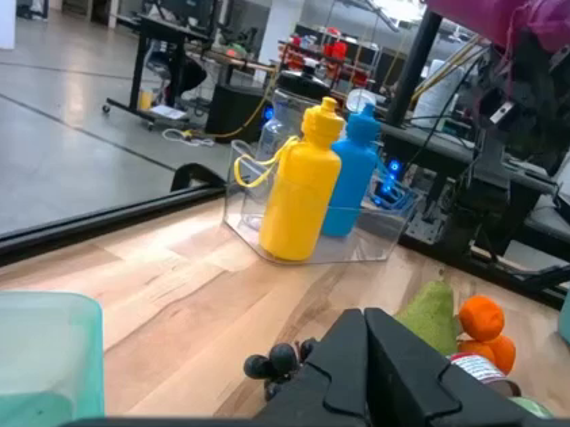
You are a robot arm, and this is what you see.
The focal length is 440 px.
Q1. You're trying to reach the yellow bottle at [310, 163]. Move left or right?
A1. left

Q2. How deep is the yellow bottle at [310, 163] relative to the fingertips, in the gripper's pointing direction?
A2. about 38.3cm

